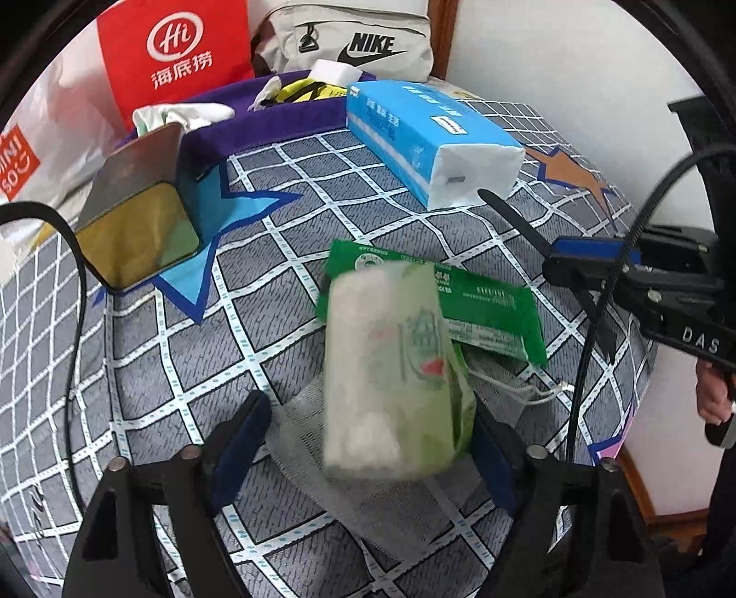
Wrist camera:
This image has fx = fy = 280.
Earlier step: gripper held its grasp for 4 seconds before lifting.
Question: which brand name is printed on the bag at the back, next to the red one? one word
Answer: Nike

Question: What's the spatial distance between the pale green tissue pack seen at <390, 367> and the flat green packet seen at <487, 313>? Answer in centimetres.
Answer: distance from the pale green tissue pack seen at <390, 367> to the flat green packet seen at <487, 313> is roughly 8.3 cm

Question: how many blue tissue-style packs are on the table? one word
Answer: One

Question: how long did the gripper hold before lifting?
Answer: 4 seconds

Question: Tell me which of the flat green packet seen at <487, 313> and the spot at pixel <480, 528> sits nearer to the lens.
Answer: Of the flat green packet seen at <487, 313> and the spot at pixel <480, 528>, the one in front from the camera's view is the spot at pixel <480, 528>.

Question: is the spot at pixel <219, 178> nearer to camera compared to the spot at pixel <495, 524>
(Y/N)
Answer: N

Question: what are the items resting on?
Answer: a table with a patterned cloth

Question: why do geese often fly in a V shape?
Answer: Flying in a V lets each bird save energy by using the lift from the one ahead.

